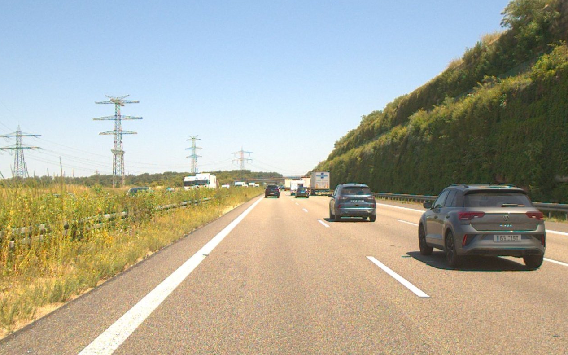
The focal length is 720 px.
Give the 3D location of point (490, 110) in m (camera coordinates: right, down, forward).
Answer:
(16.34, -5.09, 57.41)

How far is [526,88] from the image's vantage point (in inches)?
1963

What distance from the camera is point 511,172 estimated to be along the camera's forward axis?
49.6 meters

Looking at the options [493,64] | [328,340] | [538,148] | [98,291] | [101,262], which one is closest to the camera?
[328,340]

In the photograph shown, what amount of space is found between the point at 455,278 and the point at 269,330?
5.49m

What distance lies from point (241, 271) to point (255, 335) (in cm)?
574

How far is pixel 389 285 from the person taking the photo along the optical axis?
11.2 m

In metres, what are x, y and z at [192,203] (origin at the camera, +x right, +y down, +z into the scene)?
(-4.76, 1.29, 37.67)

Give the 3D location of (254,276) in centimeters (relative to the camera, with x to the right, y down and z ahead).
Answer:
(-50, 161, 1234)

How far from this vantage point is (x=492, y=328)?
25.9 ft

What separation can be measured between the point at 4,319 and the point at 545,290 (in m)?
7.50

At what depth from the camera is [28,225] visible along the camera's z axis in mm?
11904

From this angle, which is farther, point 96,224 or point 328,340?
point 96,224

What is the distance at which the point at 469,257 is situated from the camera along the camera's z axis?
12827mm

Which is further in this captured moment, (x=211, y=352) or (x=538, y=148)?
(x=538, y=148)

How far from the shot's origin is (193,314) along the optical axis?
28.6 ft

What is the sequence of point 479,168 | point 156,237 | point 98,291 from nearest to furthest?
point 98,291
point 156,237
point 479,168

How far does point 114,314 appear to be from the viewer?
343 inches

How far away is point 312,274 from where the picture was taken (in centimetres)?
1273

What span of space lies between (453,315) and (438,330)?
882 mm

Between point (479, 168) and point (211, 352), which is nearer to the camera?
point (211, 352)

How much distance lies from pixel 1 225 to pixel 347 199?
20.9 m

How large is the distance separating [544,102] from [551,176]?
5.68 meters
